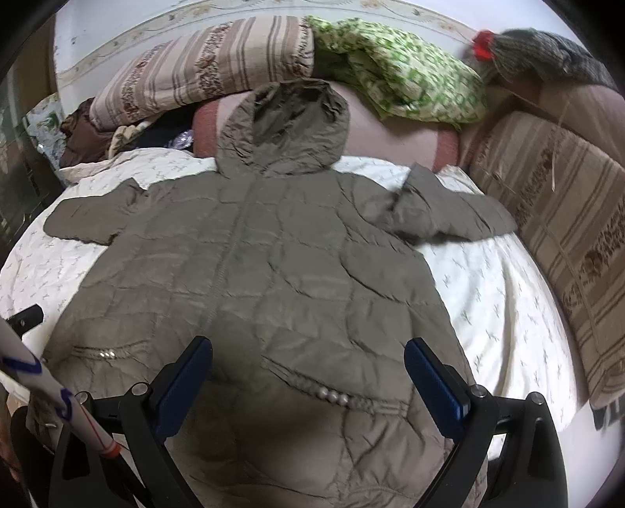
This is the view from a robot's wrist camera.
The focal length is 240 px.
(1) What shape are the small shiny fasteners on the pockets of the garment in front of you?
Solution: They look round, like small studs.
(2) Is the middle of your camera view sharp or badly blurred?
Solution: Fairly sharp
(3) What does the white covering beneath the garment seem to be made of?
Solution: Quilted fabric
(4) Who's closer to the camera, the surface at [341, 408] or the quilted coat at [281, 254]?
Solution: The surface at [341, 408]
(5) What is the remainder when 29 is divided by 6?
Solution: 5
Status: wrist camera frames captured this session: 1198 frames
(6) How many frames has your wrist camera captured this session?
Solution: 1198 frames
